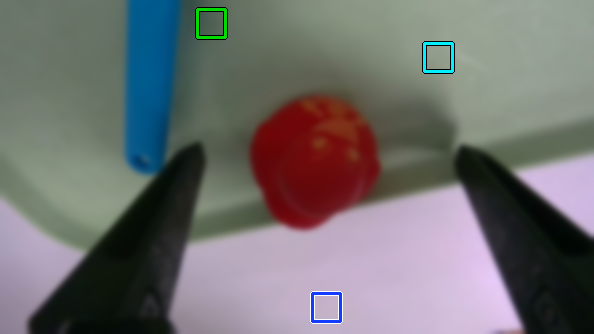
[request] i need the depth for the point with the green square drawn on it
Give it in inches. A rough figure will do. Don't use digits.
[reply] Four inches
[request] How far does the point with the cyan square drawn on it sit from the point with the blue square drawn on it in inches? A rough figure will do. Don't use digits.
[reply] Six inches
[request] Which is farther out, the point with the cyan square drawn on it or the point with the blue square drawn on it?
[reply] The point with the blue square drawn on it
